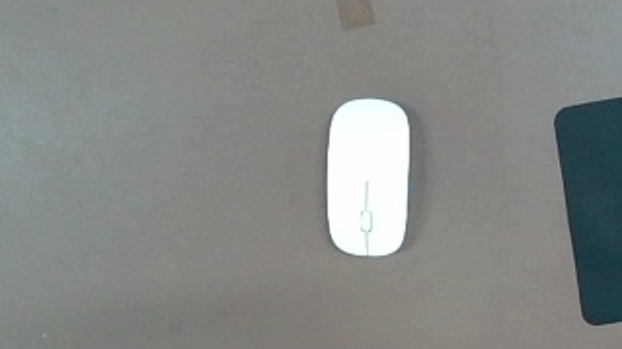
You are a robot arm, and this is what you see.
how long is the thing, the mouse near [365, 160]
It comes to about 4.4 inches.
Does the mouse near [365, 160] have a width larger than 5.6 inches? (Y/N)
N
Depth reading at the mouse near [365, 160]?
Roughly 21.3 inches.
